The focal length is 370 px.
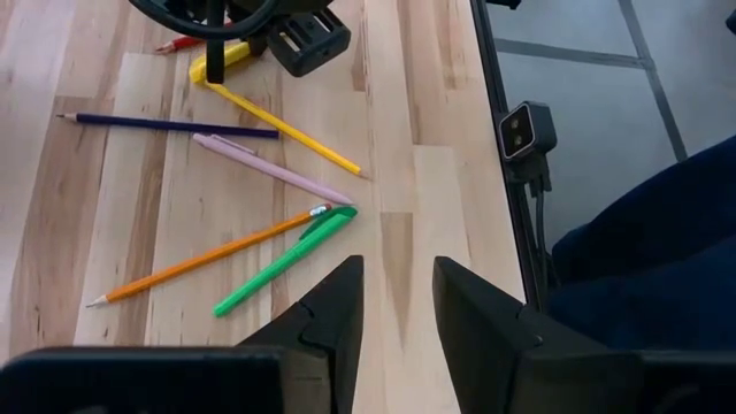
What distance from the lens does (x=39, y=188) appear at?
283 millimetres

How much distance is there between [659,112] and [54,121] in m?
2.25

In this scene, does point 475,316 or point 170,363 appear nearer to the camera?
point 170,363

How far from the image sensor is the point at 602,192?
1533mm

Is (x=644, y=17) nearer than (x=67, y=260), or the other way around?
(x=67, y=260)

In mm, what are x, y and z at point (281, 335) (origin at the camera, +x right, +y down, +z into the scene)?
(-15, 21, 62)

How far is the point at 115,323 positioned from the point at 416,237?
248 millimetres

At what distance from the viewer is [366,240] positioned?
0.33 m

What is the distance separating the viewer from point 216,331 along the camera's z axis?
0.28 meters

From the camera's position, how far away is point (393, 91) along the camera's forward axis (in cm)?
38.8

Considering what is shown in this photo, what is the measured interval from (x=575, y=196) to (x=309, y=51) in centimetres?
150.9

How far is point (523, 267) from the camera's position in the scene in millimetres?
359

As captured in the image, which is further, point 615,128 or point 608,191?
point 615,128

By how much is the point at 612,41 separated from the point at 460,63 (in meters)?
1.94

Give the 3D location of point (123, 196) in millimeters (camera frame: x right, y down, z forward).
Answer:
(-198, -11, 296)

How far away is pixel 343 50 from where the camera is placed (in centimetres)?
28.5

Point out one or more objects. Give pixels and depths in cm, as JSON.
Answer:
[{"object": "green pen", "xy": [282, 263], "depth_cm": 30.3}]

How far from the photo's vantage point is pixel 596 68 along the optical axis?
1.76m
